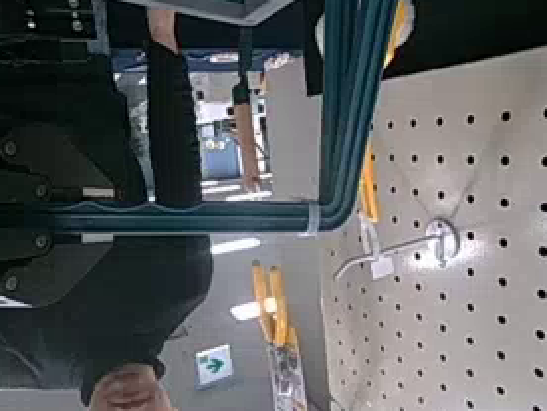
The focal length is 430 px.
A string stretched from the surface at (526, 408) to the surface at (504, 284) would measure 9 cm.
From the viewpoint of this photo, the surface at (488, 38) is 29 cm away.
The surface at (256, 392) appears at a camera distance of 322 cm.
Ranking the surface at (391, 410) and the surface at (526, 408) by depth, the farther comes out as the surface at (391, 410).
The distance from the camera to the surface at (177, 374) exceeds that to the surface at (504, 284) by 291 cm.
